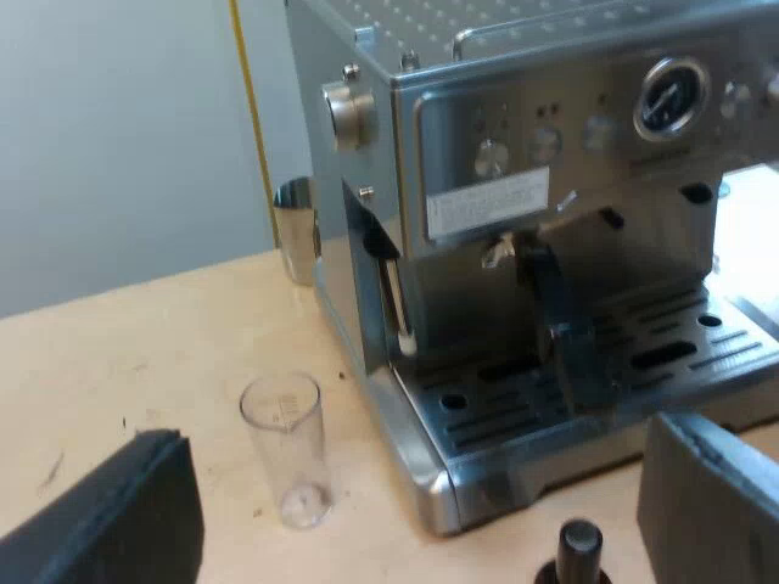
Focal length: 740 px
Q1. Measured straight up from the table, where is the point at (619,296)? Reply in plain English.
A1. The point at (619,296) is 5.6 centimetres above the table.

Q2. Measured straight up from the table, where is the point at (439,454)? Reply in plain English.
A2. Relative to the table, the height of the point at (439,454) is 5.5 centimetres.

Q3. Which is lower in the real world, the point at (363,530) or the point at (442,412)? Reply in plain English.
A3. Of the point at (363,530) and the point at (442,412), the point at (363,530) is lower.

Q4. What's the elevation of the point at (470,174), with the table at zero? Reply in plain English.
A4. Relative to the table, the height of the point at (470,174) is 26.5 centimetres.

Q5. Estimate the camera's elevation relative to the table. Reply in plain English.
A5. The camera is 43.9 centimetres above the table.

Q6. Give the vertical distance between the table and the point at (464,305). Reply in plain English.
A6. The point at (464,305) is 9.7 centimetres above the table.

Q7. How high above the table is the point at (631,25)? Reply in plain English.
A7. The point at (631,25) is 31.9 centimetres above the table.

